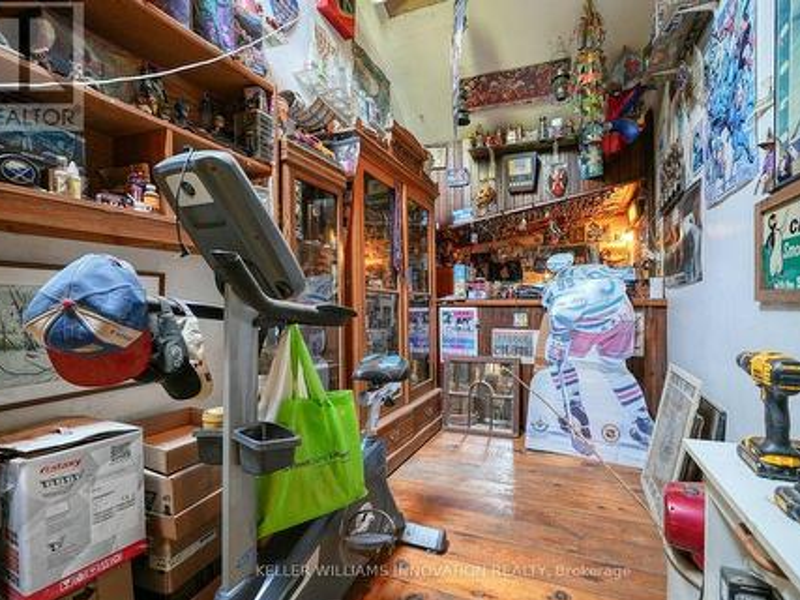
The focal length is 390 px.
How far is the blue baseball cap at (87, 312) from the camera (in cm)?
74.5
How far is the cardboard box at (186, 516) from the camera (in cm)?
120.4
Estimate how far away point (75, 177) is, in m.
1.107
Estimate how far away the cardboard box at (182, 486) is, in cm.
121.0
